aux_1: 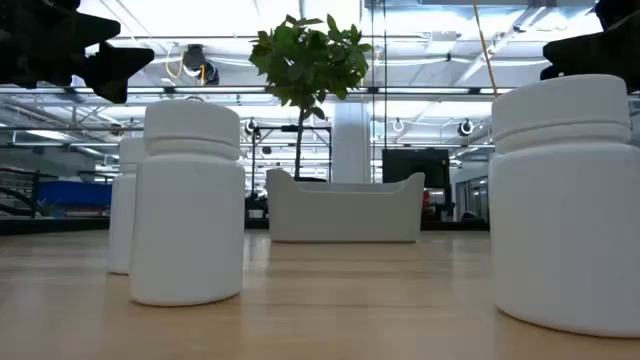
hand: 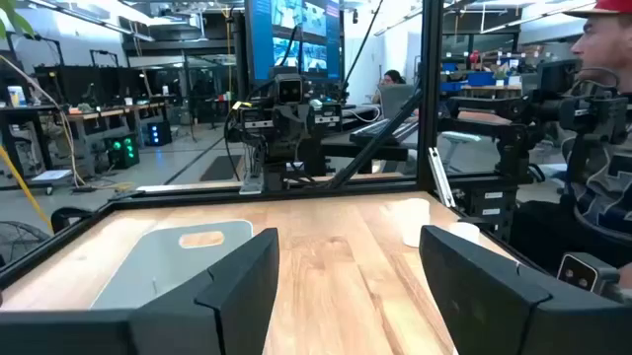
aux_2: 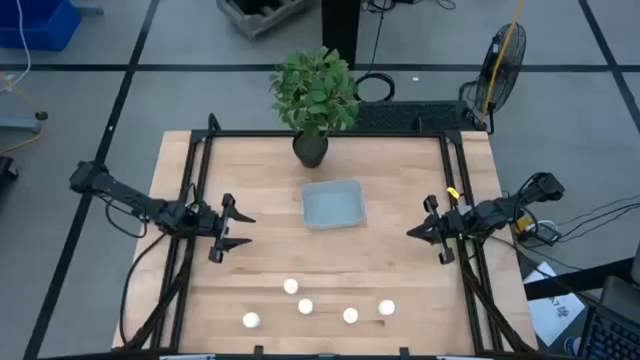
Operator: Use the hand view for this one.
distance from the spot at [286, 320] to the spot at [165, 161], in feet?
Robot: Approximately 14.1 feet.
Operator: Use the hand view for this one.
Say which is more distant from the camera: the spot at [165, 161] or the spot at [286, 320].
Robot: The spot at [165, 161].
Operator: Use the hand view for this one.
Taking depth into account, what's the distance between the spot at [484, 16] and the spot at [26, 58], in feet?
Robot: Approximately 19.1 feet.
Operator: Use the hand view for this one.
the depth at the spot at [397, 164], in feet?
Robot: Approximately 3.4 feet.
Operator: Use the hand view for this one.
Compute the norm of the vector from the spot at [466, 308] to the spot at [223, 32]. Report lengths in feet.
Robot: Approximately 17.1 feet.
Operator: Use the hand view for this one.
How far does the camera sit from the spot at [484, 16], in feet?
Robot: Approximately 14.8 feet.
